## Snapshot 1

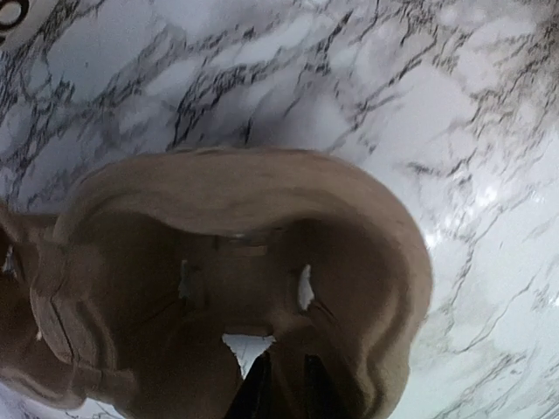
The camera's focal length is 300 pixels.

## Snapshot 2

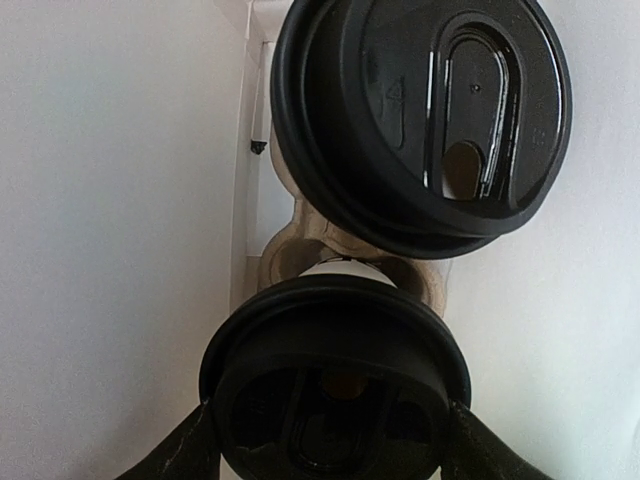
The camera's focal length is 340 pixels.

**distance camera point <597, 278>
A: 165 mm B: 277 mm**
A

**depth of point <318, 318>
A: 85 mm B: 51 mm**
A

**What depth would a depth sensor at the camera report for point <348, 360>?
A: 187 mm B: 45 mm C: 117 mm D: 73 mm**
D

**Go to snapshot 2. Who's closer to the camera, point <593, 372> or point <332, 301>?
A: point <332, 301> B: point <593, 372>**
A

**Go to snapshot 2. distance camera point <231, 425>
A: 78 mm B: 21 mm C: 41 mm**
A

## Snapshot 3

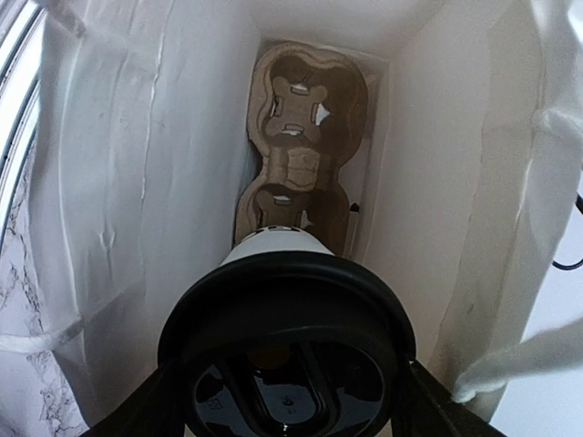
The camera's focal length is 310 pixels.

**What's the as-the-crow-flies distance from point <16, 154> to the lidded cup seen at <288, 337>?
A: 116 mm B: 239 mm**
B

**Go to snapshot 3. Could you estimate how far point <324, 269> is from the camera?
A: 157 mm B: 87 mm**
B

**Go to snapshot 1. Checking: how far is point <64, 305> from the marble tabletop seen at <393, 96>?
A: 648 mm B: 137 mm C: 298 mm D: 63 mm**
B

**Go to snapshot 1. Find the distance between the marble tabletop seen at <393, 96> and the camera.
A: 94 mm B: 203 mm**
A

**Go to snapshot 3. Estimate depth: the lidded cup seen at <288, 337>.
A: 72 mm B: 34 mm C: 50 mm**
A

